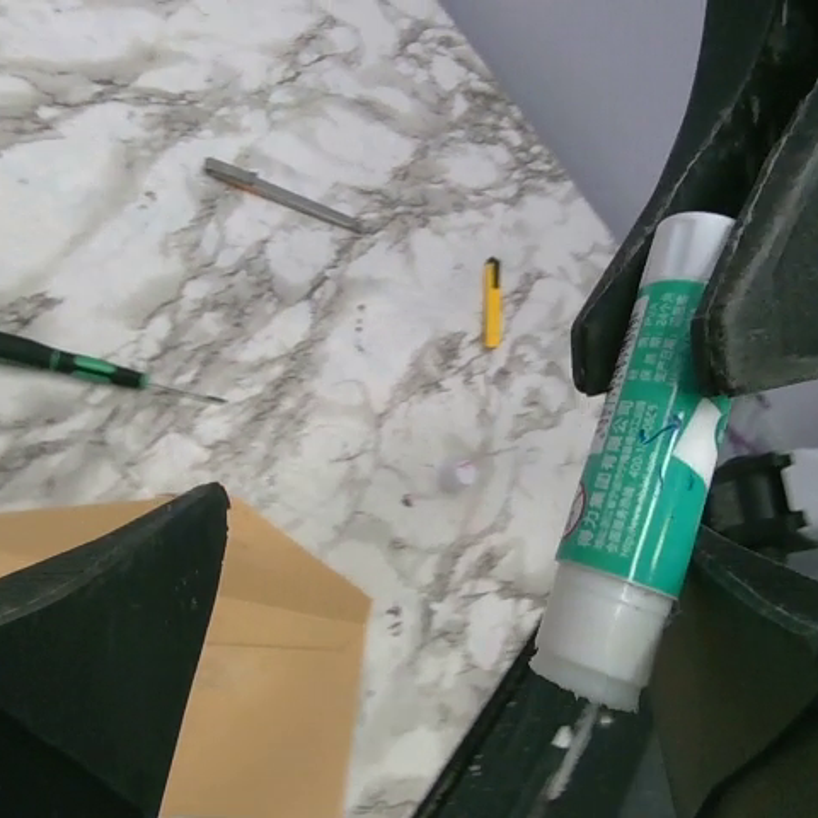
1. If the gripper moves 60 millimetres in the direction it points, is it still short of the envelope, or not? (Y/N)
N
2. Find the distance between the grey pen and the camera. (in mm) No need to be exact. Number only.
489
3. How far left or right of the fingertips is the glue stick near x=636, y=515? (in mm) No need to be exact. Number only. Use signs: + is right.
33
